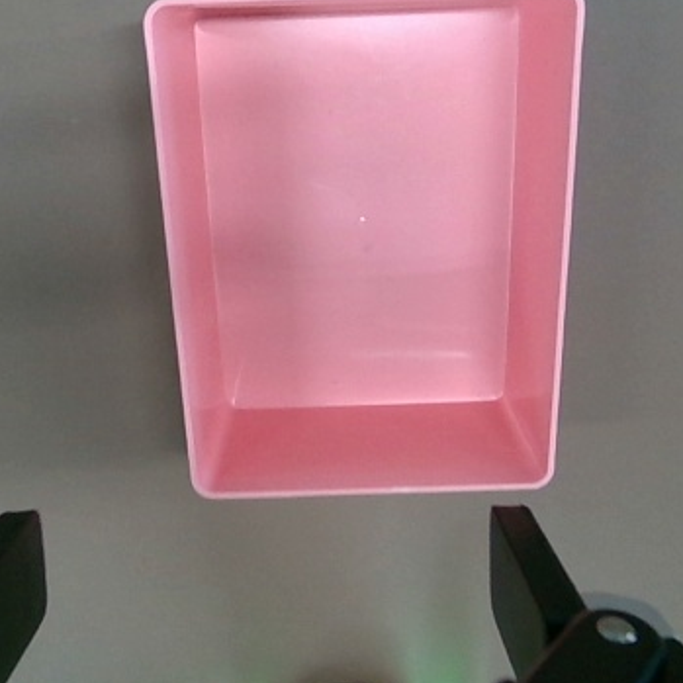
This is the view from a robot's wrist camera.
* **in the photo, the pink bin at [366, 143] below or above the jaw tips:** above
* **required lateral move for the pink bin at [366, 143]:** right
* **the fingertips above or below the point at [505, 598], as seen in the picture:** above
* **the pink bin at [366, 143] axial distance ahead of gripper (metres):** 0.380
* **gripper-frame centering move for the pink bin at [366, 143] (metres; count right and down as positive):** (0.049, -0.086)
